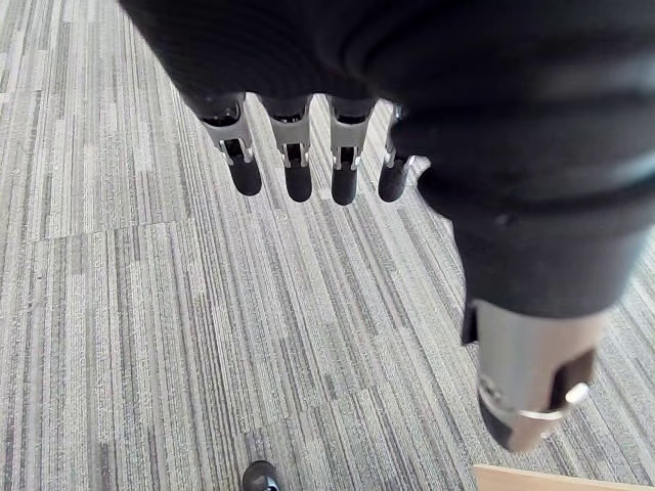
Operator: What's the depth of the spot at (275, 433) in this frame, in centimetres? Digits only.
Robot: 55.3
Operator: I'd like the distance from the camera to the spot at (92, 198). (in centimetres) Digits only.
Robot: 69.3
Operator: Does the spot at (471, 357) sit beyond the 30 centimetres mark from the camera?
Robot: Yes.
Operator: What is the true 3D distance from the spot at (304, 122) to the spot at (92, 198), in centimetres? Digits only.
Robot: 77.8
